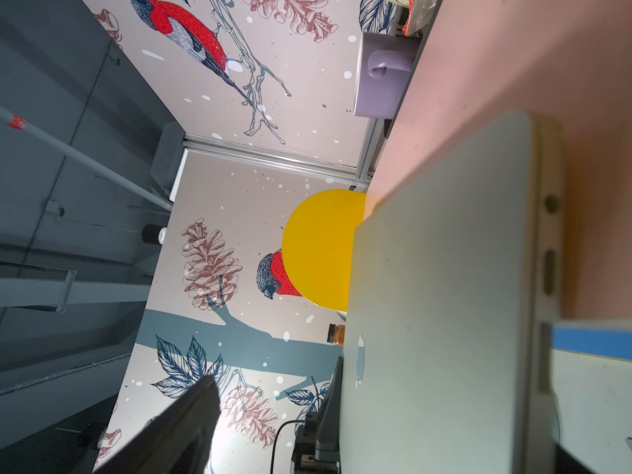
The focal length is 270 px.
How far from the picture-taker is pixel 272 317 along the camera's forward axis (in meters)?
0.745

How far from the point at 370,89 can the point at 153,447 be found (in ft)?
1.011

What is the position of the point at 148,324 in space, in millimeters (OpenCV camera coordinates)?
(-439, 215, 755)

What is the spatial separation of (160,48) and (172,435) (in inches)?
25.96

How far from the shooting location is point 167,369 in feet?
2.403

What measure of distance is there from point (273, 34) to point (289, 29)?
0.112 ft

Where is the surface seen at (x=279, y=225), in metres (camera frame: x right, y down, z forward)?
(-0.102, -0.031, 0.785)

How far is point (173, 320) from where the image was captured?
754 millimetres

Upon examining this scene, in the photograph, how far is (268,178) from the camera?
0.806m

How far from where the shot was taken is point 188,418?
0.082 metres

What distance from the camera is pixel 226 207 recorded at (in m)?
0.797

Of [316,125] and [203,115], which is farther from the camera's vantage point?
[203,115]

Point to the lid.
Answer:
(433, 287)

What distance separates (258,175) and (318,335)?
46.1cm

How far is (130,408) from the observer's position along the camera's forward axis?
0.717 meters

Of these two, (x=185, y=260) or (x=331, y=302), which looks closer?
(x=331, y=302)

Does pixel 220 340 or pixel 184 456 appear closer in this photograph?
pixel 184 456

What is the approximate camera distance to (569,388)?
431 mm
